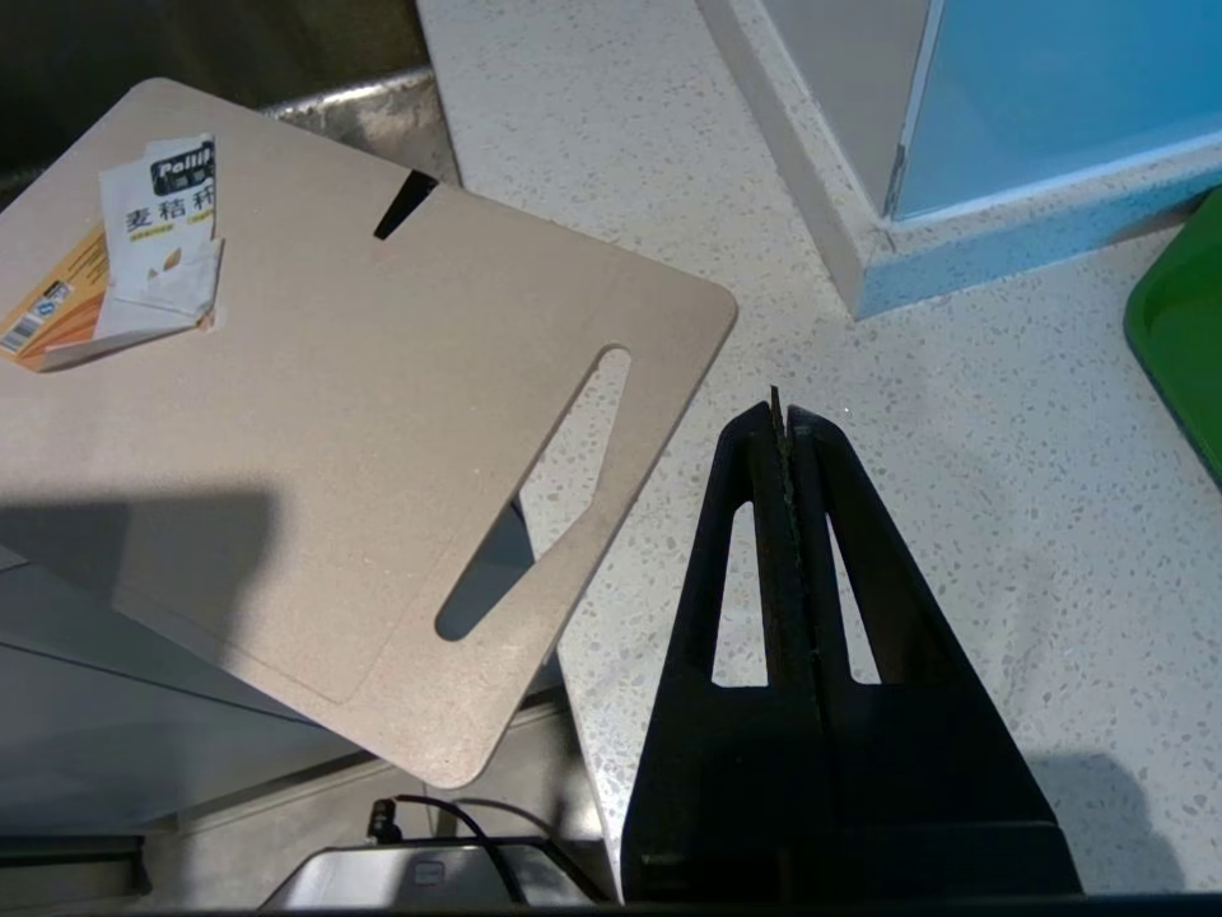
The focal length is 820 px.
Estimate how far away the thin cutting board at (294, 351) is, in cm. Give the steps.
Real span ≈ 24.8 cm
Edges: (143, 623), (398, 167)
Apparent span = √((398 - 143)² + (623 - 167)²) = 522 px
Distance = focal length × real span / apparent span = 820 × 24.8 / 522 = 39.0 cm
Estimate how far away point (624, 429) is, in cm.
35.8
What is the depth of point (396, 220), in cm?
41.1
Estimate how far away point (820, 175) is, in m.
0.359
